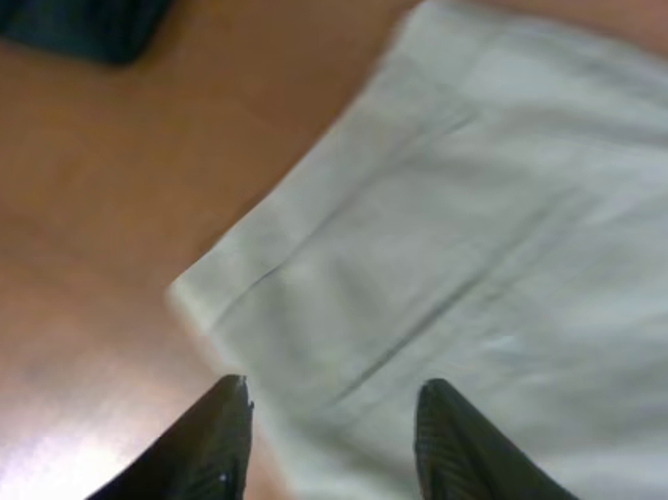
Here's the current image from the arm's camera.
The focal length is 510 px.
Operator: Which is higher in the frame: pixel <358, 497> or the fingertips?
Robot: the fingertips
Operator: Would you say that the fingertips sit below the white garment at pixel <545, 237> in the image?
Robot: yes
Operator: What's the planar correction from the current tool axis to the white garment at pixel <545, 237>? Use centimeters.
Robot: right by 9.6 centimeters, down by 3.4 centimeters
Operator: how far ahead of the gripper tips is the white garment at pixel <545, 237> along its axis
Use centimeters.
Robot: 13.5 centimeters
